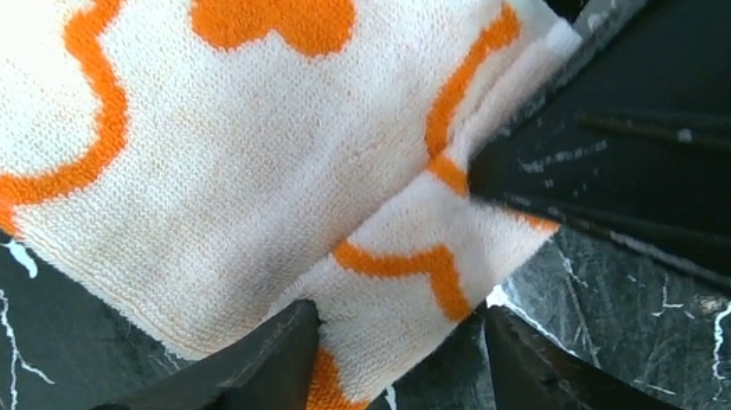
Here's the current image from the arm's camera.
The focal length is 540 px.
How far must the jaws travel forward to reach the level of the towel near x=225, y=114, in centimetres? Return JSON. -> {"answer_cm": 2.7}
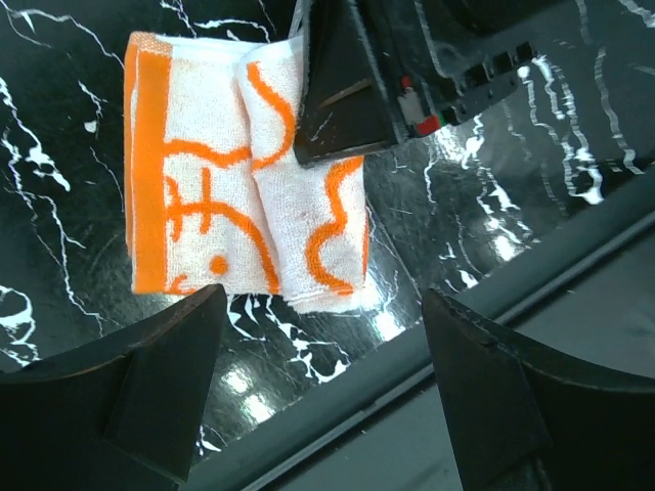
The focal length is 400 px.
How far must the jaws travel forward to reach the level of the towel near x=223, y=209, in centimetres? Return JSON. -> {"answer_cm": 7.0}
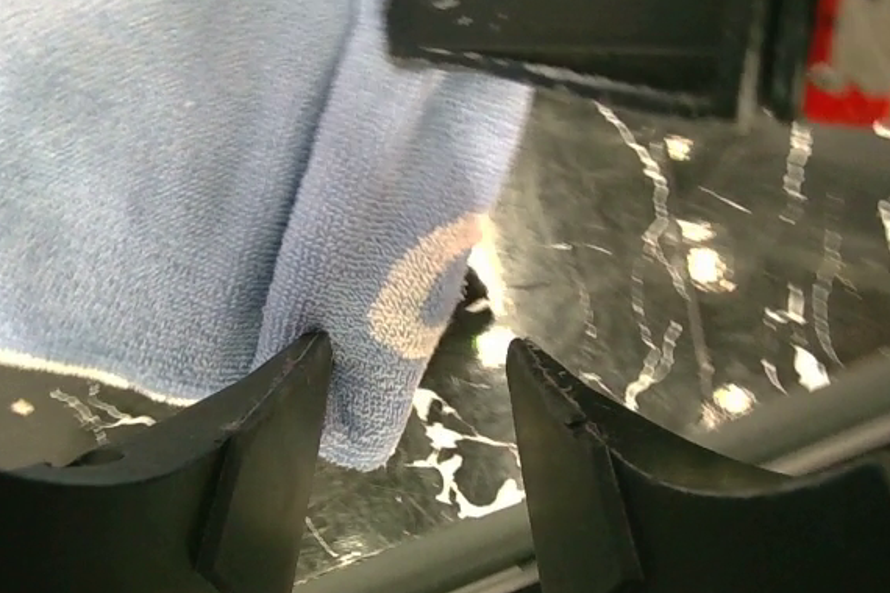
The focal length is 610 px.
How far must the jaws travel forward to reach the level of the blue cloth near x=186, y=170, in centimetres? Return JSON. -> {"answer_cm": 2.4}
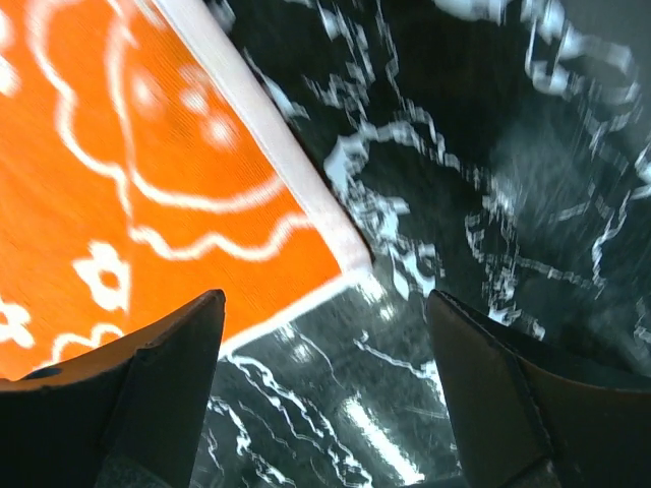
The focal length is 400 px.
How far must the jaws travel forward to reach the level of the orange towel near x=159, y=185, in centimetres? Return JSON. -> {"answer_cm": 7.1}
